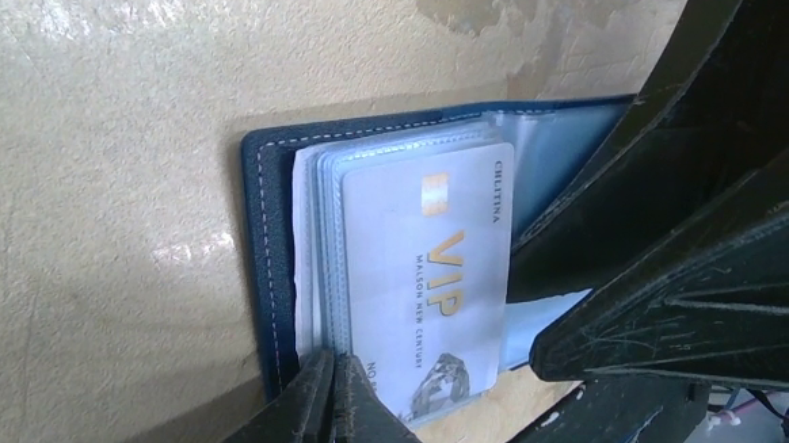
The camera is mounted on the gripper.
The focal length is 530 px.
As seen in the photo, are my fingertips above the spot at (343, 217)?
no
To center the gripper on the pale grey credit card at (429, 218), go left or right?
right
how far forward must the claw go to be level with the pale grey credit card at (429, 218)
0.025 m
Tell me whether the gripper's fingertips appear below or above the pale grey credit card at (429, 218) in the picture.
below
